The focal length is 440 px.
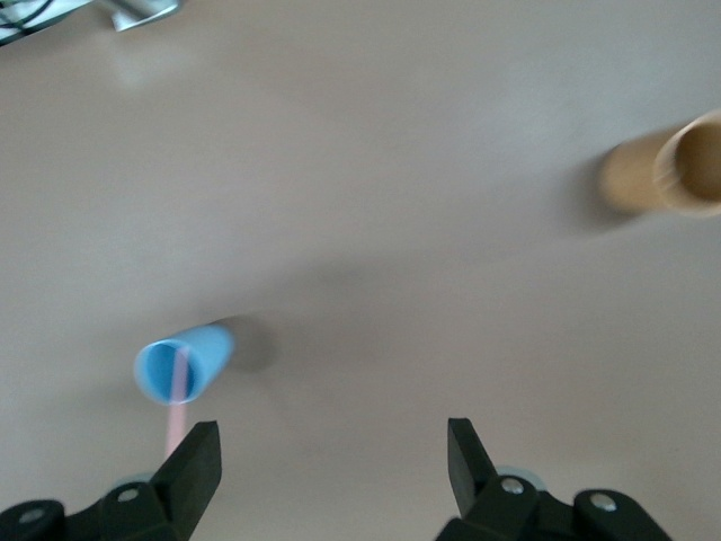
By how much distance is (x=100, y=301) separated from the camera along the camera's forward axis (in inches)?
23.75

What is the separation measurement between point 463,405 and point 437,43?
1.415ft

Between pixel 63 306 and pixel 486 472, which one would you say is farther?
pixel 63 306

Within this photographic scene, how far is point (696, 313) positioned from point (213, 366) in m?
0.566

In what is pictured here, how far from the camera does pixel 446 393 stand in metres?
0.554

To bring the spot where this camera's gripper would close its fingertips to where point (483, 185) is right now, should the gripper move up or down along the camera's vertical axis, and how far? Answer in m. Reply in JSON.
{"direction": "up", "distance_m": 0.160}

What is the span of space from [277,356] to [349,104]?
1.087 feet

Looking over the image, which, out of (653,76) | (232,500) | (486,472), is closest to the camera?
(486,472)

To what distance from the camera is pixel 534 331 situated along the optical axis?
522 millimetres

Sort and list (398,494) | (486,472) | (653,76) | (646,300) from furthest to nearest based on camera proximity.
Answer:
(398,494)
(646,300)
(653,76)
(486,472)

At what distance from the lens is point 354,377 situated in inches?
22.37

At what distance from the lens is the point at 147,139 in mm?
553

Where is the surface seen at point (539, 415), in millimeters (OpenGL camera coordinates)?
(219, -178, -540)

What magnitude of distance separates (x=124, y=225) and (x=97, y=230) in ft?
0.137

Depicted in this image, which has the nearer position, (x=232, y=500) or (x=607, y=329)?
(x=607, y=329)

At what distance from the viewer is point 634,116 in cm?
46.3

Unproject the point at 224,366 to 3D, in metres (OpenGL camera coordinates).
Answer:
(-0.189, -0.129, -0.594)

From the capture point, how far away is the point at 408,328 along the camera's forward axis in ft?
1.790

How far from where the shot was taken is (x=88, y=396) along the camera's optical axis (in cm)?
63.4

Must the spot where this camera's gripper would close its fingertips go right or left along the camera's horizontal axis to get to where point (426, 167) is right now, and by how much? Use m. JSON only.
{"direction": "right", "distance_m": 0.084}

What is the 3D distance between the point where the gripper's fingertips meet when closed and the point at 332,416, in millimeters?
441

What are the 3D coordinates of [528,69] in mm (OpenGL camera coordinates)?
(180, 221, -471)

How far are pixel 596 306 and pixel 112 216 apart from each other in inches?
24.50

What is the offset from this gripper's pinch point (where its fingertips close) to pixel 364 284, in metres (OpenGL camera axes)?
(0.012, 0.044, -0.381)

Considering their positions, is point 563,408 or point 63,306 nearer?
point 563,408

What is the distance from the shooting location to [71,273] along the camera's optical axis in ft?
1.976

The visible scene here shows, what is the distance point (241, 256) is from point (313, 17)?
0.297 metres
